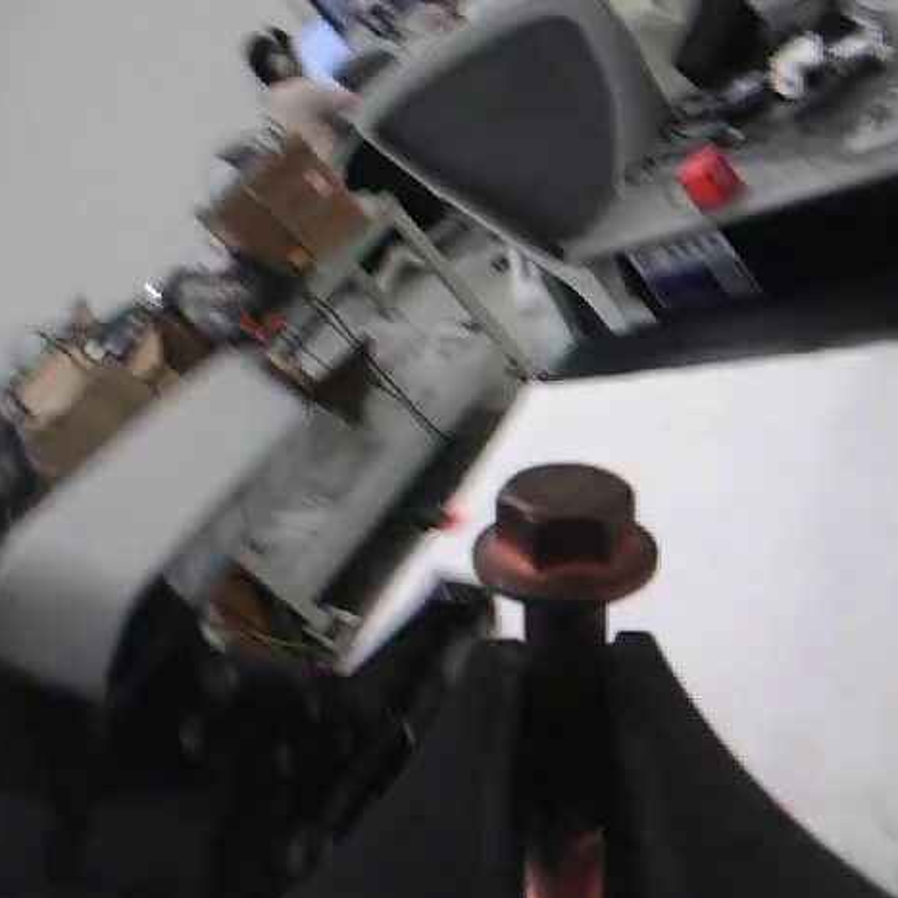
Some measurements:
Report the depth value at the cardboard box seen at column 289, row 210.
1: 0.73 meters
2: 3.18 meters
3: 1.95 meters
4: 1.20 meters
3
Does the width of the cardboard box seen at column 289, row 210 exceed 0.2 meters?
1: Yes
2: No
1
